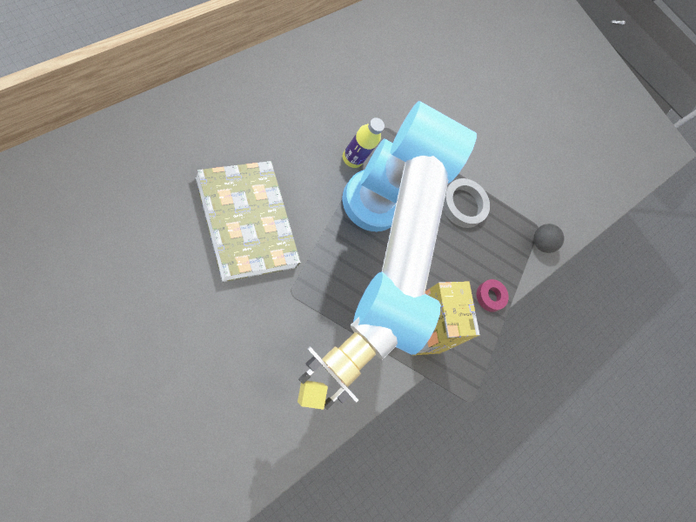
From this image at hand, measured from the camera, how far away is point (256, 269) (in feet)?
4.203

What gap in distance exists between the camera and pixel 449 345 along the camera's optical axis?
1.315 metres

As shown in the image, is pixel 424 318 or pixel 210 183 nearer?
pixel 424 318

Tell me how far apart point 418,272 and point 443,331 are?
7.30 inches

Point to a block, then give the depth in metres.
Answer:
(312,394), 1.081 metres

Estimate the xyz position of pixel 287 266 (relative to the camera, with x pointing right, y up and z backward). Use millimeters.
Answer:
(-118, -11, -1324)

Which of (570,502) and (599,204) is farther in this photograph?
(570,502)

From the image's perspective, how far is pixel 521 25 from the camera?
1795 mm

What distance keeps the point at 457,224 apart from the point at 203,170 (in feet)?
1.849

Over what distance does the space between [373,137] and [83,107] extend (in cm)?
55.5

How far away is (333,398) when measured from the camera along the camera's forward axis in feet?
3.610

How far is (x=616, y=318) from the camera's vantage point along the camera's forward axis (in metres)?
2.522

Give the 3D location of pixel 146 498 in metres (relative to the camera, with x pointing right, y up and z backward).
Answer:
(-0.331, -0.392, -1.120)

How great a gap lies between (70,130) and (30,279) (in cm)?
30.3

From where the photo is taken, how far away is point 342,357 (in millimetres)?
1086

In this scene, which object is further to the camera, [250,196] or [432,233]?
[250,196]

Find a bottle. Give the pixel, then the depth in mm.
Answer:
(363, 143), 1379 mm

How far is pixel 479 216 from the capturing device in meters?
1.509

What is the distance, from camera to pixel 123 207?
4.169ft

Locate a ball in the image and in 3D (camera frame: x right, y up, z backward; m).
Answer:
(548,238), at (0.445, 0.049, -1.510)
